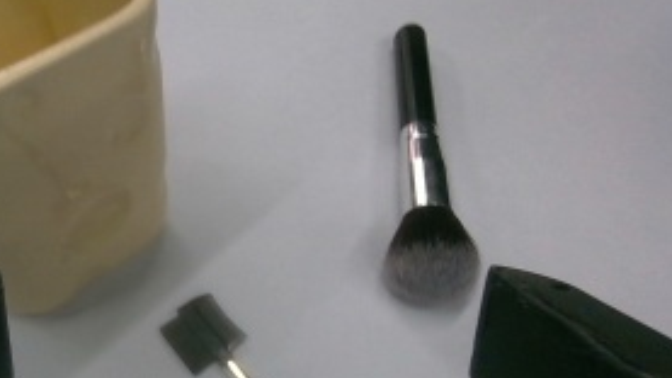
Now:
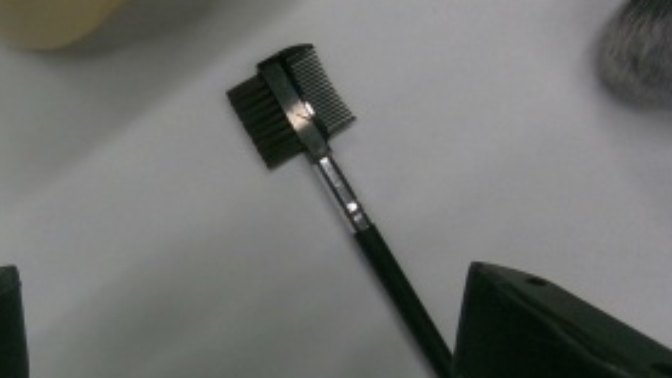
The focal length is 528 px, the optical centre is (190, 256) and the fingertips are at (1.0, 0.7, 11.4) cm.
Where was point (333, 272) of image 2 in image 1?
out of view
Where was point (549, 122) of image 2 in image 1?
[370, 322]
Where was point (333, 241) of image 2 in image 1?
out of view
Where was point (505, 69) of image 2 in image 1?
[334, 294]
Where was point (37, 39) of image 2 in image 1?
[31, 305]
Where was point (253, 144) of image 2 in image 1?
[181, 360]
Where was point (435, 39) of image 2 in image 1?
[287, 283]
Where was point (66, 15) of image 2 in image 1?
[53, 289]
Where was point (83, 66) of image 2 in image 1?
[62, 324]
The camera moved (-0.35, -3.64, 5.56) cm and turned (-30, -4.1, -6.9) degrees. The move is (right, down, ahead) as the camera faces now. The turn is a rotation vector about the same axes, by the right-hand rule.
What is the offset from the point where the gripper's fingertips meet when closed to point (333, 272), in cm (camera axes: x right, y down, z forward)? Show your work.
Match in image 1: out of view, so can't triangulate
Depth by eye ~ 13.5 cm
Right of the camera = (x - centre x) * depth / focal length = (333 - 190) * 13.5 / 528 = 3.7 cm
Down from the camera = (y - centre y) * depth / focal length = (272 - 256) * 13.5 / 528 = 0.4 cm
Offset = (right, down, depth) - fingertips = (3.7, 0.4, 13.5) - (1.0, 0.7, 11.4) = (2.7, -0.3, 2.1) cm
Would closing now pinch that exact spot? no
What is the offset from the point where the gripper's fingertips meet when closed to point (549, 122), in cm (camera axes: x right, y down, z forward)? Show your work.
Match in image 1: (370, 322)
Lens distortion: small
With the camera's turn undone = (370, 322) rotated by (30, 4.1, 6.9) degrees = (435, 59)
Shift in x = 435 - 549 = -114 px
Pixels from centre = 435 - 190 = 245 px
Depth = (focal length * move right - pixels from centre * move ahead) / shift = (528 * (-0.35) - 245 * 5.56) / (-114) = (-184.8 - 1362.2) / (-114) = -1547 / (-114) = 13.6 cm
Right of the camera = (x - centre x) * depth / focal length = (549 - 190) * 13.6 / 528 = 9.2 cm
Down from the camera = (y - centre y) * depth / focal length = (122 - 256) * 13.6 / 528 = -3.5 cm
Offset = (right, down, depth) - fingertips = (9.2, -3.5, 13.6) - (1.0, 0.7, 11.4) = (8.2, -4.2, 2.2) cm
Would closing now pinch that exact spot? no
